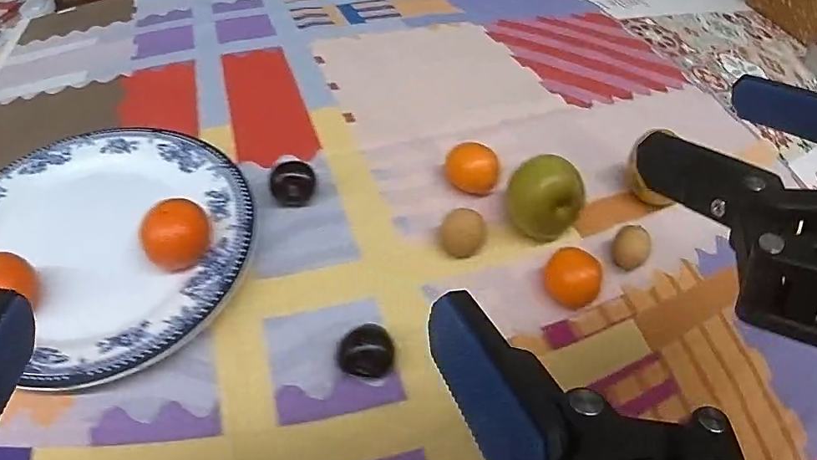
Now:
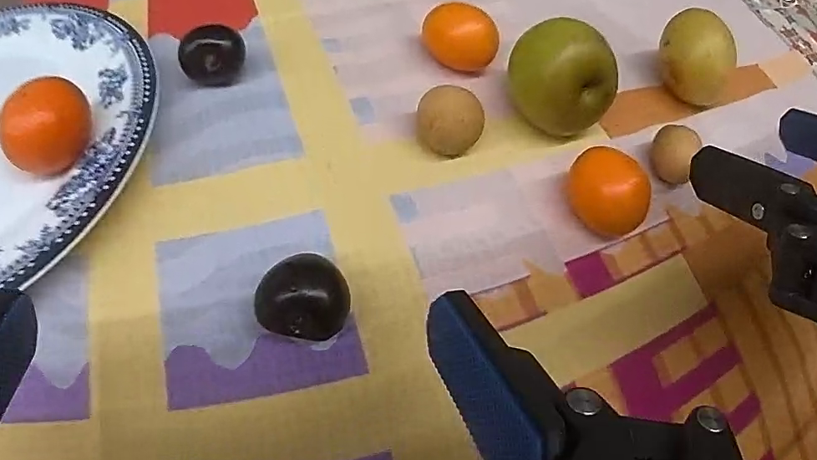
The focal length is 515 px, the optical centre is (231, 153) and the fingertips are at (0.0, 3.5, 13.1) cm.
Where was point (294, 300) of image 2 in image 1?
[360, 351]
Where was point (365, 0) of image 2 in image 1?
[403, 136]
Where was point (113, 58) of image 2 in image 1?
[216, 182]
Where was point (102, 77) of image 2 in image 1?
[209, 197]
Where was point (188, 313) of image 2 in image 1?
[288, 364]
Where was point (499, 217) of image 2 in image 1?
[496, 297]
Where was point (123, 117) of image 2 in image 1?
[232, 230]
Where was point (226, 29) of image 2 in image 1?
[304, 165]
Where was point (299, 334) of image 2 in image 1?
[364, 374]
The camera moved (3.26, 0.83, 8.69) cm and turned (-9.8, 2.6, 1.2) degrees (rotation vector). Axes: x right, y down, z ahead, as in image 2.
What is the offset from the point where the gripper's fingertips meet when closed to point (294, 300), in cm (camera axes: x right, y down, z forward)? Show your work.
Same point in image 1: (360, 351)
Lens distortion: too large to triangulate
Estimated depth ≈ 13.9 cm
Right of the camera = (x - centre x) * depth / focal length = (294 - 231) * 13.9 / 515 = 1.7 cm
Down from the camera = (y - centre y) * depth / focal length = (300 - 153) * 13.9 / 515 = 4.0 cm
From the fingertips = (right, down, depth) - fingertips = (1.7, 4.0, 13.9) - (0.0, 3.5, 13.1) = (1.7, 0.5, 0.8) cm
Is that point where the fingertips would close? maybe
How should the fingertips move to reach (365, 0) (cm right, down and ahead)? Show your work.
Same point in image 1: (403, 136)
Lens distortion: too large to triangulate
Estimated depth ≈ 27.3 cm
Right of the camera ≈ 7.5 cm
Down from the camera ≈ -8.6 cm
From the fingertips = (right, down, depth) - fingertips = (7.5, -8.6, 27.3) - (0.0, 3.5, 13.1) = (7.5, -12.1, 14.2) cm
Is that point where the fingertips would close? no
